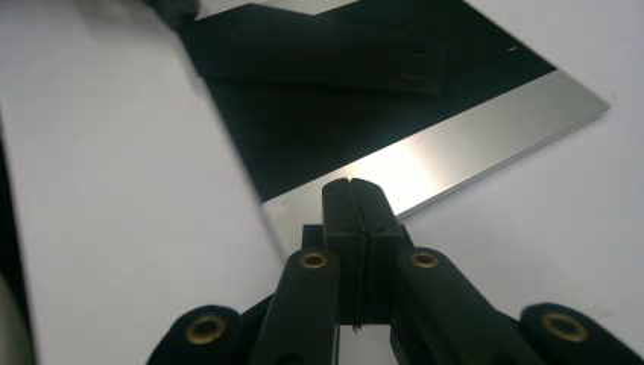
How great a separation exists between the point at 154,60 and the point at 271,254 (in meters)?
0.144

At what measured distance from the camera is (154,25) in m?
0.200

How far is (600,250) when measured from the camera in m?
0.121

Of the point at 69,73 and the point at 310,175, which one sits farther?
the point at 69,73

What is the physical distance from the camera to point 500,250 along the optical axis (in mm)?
121

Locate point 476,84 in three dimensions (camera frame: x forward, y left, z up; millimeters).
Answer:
(159, -75, 47)

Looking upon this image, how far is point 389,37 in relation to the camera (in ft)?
0.564

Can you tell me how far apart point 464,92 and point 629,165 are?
0.074m

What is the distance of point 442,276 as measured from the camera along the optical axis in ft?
0.206

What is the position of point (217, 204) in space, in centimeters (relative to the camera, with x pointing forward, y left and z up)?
(11.8, 3.7, -0.8)

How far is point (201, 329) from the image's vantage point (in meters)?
0.054

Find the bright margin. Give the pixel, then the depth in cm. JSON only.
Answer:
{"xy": [462, 137], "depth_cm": 13.6}

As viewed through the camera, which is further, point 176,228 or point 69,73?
point 69,73

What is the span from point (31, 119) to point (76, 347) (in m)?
0.119

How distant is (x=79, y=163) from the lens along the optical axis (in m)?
0.147

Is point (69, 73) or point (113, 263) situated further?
point (69, 73)

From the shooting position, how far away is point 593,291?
4.45 inches

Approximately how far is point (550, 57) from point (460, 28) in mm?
50
